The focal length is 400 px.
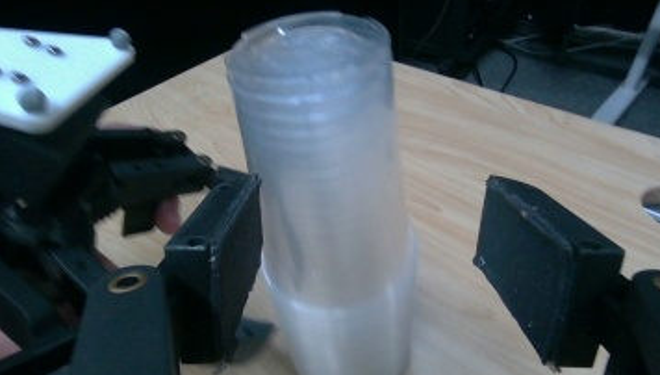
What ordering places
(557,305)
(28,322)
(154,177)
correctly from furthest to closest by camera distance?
(154,177)
(28,322)
(557,305)

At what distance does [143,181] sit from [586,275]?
0.563ft

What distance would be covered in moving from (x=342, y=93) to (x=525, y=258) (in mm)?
65

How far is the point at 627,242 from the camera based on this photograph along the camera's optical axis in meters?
0.28

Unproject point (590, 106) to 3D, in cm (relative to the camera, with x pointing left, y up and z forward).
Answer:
(-92.9, 28.8, 142.5)

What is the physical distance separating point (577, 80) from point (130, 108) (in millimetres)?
1638

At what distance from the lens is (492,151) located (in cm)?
36.7

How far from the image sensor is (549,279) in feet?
0.24

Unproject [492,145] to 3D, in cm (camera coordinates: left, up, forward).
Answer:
(-15.0, 3.9, 37.3)

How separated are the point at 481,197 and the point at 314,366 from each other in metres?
0.20

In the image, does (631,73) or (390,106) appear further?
(631,73)

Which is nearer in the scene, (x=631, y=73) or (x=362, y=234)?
(x=362, y=234)

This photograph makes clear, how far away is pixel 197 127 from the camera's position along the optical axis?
1.464 feet

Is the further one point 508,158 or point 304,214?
point 508,158

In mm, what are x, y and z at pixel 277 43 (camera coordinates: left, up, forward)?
(18, 48, 134)

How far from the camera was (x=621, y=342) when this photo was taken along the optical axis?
0.07 meters

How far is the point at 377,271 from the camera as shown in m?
0.15

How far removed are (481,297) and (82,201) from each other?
23.0 cm

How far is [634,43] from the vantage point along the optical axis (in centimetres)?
166.6

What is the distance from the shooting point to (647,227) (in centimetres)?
28.8

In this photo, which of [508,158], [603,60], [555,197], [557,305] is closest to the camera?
[557,305]

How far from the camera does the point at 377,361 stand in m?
0.19

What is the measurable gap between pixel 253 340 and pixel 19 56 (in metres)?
0.19
